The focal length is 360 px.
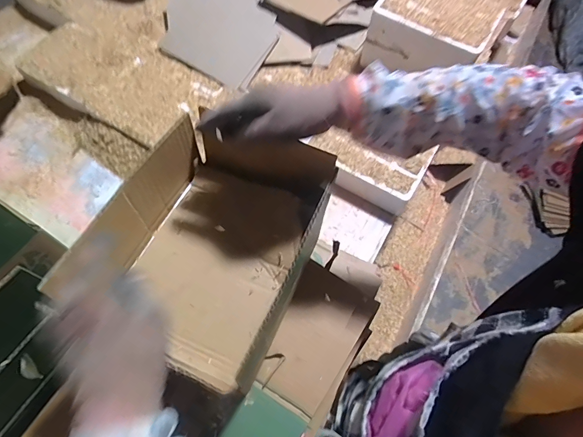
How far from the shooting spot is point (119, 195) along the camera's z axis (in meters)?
0.375

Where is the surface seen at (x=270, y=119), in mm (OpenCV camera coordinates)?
(-20, -95, 339)

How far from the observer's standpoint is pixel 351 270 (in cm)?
58.8

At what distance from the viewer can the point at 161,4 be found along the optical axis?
3.072 ft

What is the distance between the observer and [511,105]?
327 mm

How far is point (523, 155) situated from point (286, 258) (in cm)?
26.5

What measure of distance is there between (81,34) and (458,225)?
1.028 meters

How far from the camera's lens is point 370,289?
588mm

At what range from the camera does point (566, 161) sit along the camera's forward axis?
284mm

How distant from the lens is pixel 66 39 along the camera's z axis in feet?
2.916

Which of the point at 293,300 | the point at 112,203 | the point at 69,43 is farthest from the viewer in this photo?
the point at 69,43

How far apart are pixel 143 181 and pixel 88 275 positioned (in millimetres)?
167

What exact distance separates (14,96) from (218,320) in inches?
33.65

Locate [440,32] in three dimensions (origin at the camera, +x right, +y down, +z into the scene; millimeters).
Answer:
(312, -388, 744)

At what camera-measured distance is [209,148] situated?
0.489m

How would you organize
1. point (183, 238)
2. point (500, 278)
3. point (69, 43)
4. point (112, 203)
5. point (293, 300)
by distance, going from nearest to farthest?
point (112, 203)
point (183, 238)
point (293, 300)
point (69, 43)
point (500, 278)

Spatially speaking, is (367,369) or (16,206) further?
(16,206)

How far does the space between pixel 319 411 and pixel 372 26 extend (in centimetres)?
77.1

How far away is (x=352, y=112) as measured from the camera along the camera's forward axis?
336mm

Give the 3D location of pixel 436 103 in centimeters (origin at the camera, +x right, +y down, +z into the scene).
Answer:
(13.6, -10.8, 33.5)

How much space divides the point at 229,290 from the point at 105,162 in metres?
0.556

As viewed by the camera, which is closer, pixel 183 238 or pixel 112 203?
pixel 112 203

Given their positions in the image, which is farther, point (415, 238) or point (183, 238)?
point (415, 238)
